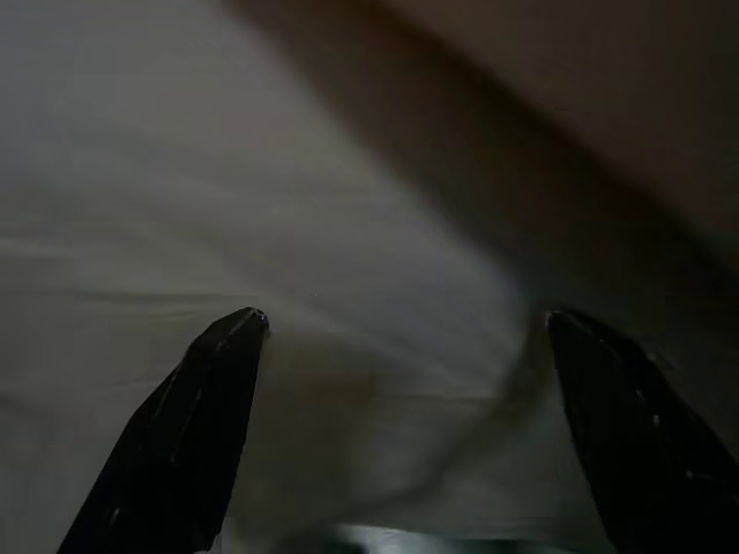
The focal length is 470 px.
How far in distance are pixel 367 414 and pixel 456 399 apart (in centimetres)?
2.5

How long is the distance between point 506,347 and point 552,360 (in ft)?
0.036

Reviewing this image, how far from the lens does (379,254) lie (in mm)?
116

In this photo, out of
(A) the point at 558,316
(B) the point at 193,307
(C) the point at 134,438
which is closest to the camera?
(C) the point at 134,438

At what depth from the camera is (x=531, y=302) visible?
0.358ft

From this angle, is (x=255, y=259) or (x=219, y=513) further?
(x=255, y=259)

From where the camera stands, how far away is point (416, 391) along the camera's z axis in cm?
12.0

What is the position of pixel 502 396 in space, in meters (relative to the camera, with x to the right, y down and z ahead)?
(0.031, 0.029, 0.112)

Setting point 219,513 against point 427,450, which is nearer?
point 219,513

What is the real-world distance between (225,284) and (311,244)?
0.083ft

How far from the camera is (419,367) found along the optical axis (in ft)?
0.386

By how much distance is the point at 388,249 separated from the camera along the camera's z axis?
116 millimetres

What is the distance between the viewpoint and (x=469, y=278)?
11.4 cm

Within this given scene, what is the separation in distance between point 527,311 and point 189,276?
86 mm

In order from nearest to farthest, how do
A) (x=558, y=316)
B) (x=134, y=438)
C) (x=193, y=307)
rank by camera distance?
1. (x=134, y=438)
2. (x=558, y=316)
3. (x=193, y=307)

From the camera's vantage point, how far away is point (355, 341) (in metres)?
0.117

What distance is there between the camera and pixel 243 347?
0.094 metres

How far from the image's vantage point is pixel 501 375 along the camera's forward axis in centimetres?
11.1

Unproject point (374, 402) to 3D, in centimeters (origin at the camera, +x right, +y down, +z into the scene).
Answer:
(0.0, 3.3, 12.3)

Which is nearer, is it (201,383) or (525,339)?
(201,383)

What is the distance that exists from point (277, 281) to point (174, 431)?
0.053 metres

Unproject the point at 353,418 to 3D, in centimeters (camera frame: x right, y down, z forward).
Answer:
(-0.5, 3.9, 12.6)
